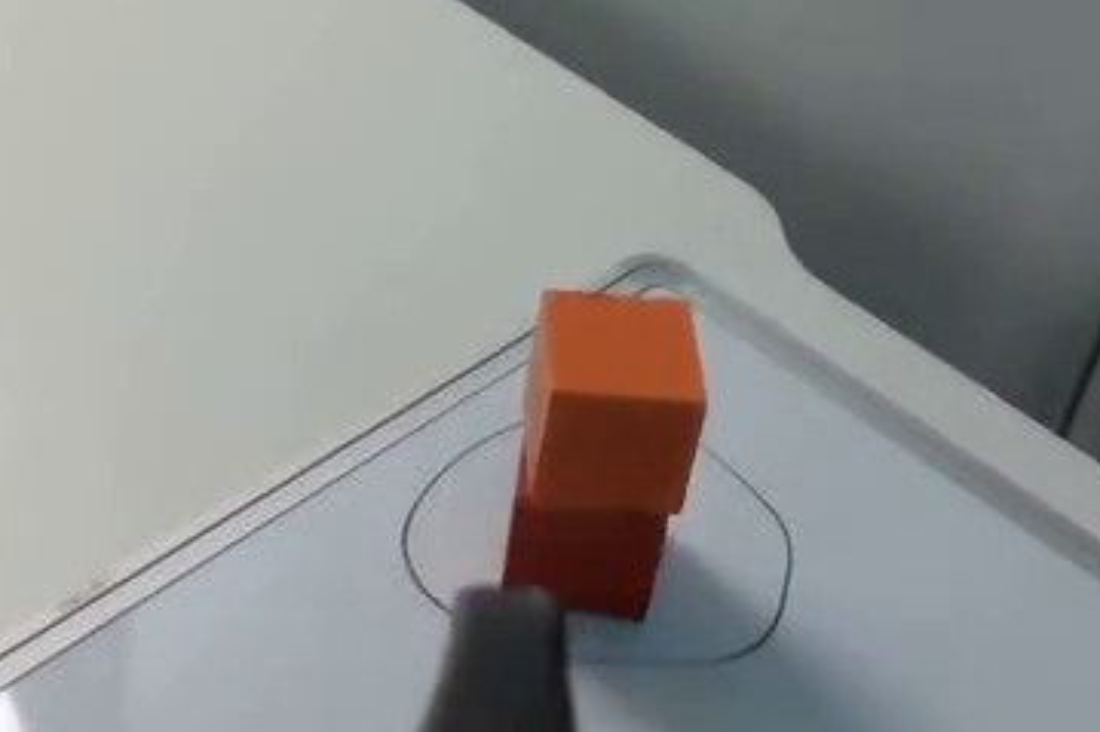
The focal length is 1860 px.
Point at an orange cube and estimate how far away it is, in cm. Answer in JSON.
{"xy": [617, 369], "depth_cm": 57.7}
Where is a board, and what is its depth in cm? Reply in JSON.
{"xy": [883, 690], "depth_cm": 61.8}
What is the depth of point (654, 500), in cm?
59.3
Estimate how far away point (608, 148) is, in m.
0.856
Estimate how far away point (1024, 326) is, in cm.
81.6
